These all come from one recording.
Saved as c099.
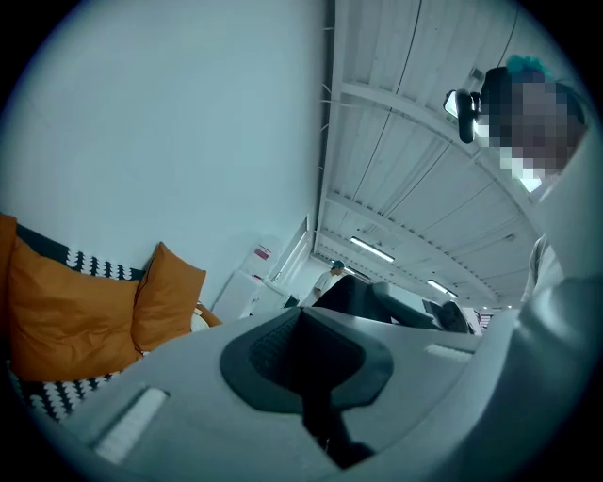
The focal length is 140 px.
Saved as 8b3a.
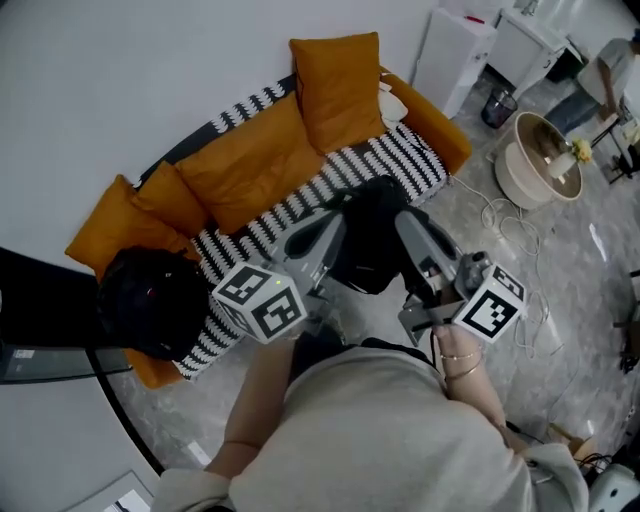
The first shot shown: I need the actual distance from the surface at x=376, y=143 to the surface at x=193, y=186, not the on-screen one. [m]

2.0 m

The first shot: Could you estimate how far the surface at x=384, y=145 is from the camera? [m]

1.5 m

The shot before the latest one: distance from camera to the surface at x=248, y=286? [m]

1.3 m

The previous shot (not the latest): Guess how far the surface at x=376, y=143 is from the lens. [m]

1.5 m

